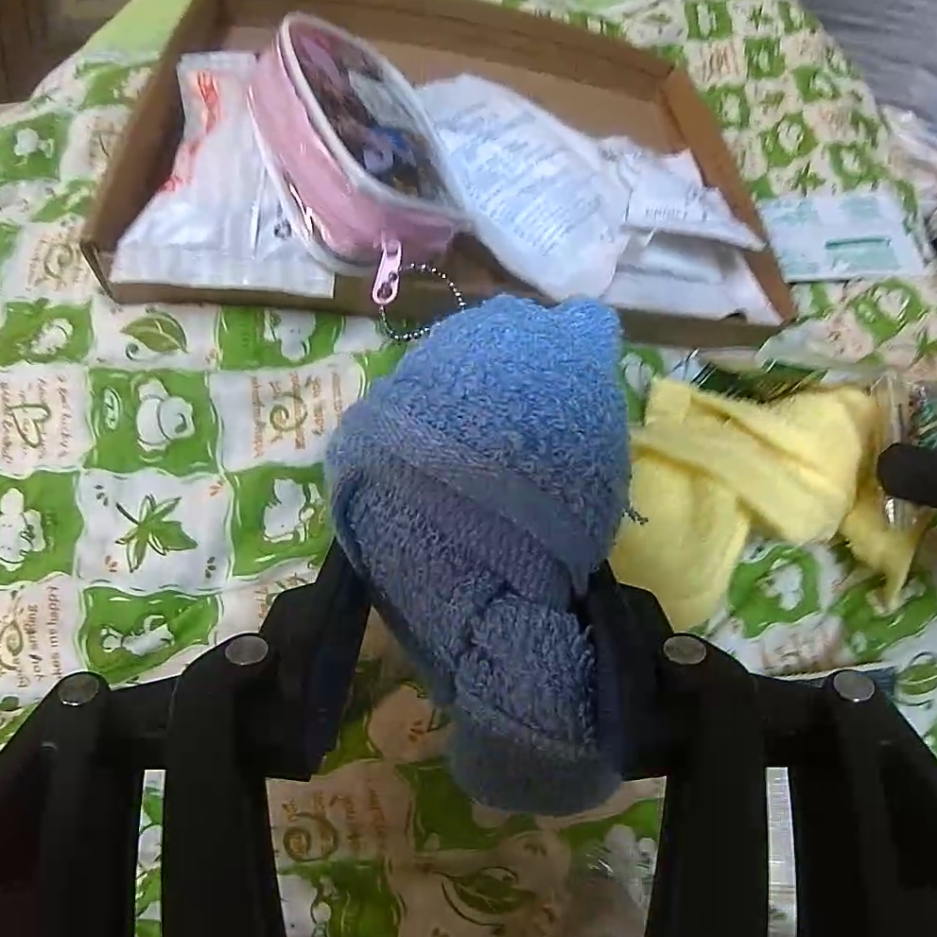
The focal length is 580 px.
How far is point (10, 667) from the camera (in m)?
0.117
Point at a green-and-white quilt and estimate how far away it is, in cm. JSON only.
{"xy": [43, 478], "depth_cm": 15.1}
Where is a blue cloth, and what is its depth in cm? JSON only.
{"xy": [479, 475], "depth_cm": 9.2}
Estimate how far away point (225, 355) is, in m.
0.194
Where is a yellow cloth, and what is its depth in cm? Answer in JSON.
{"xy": [716, 466], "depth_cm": 17.9}
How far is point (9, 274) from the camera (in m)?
0.181
